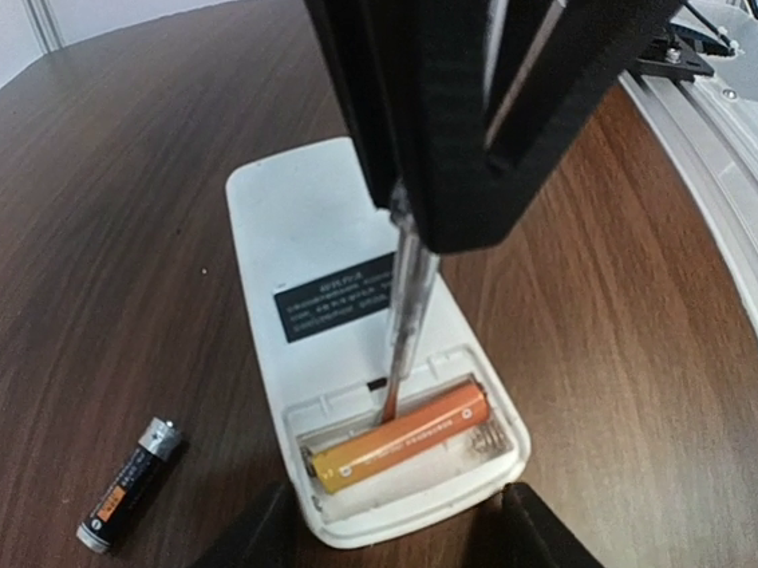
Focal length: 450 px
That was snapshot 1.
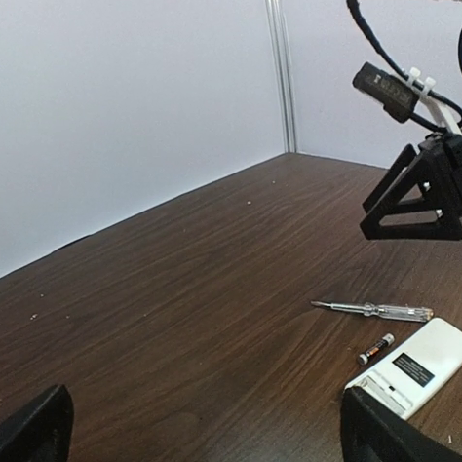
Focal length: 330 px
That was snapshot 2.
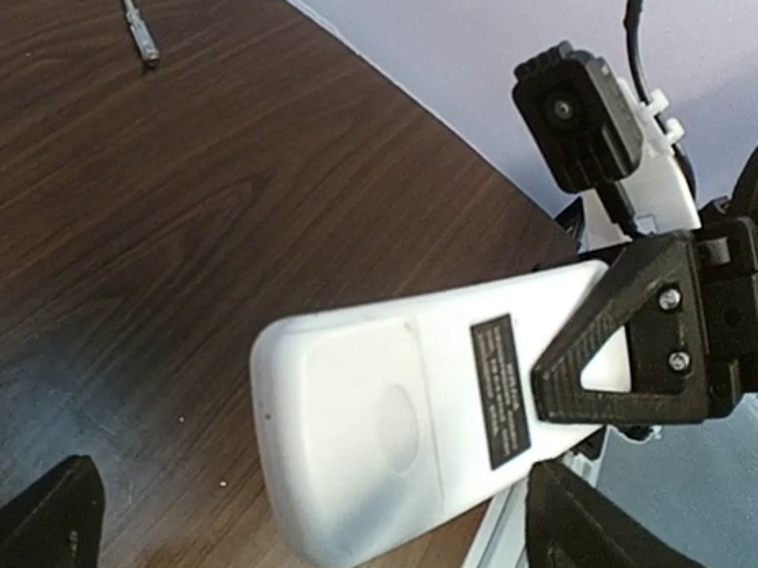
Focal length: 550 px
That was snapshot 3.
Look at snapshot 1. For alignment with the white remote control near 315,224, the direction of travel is left.
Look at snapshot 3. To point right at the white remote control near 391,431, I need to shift 0.016 m right and 0.002 m up.
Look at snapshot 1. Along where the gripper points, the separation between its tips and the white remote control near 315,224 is 0.068 m.
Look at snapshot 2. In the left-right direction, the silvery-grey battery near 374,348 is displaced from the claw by 0.153 m right.
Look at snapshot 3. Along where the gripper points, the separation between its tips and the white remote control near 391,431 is 0.014 m.
